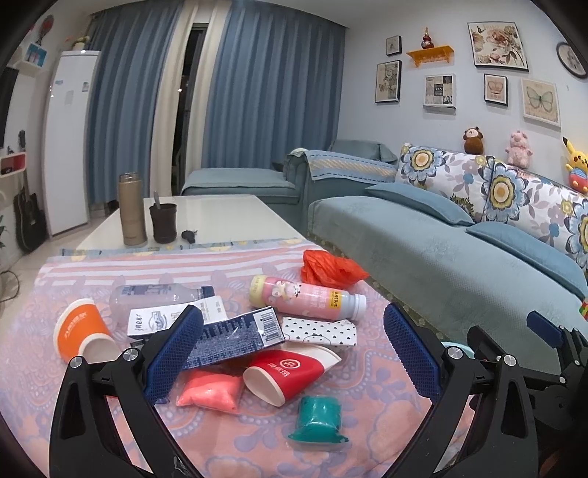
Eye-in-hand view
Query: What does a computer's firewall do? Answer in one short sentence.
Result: It filters network traffic to block unwanted connections.
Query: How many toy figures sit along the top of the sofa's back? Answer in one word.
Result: Three
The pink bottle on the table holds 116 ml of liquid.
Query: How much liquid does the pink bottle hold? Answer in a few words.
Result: 116 ml
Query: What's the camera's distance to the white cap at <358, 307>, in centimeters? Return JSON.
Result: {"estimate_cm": 30.3}
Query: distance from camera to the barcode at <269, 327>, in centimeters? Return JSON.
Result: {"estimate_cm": 20.1}
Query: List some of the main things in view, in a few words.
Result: Sofa, cushions, curtains, table, bottles, boxes, framed pictures
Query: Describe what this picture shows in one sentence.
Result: Robot gripper fingers reach over a table covered with assorted colourful items in a living room with a blue-grey sofa and tall curtains.
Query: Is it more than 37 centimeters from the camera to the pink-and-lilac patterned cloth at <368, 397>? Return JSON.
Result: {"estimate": false}
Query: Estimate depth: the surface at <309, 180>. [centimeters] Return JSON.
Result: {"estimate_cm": 123.6}
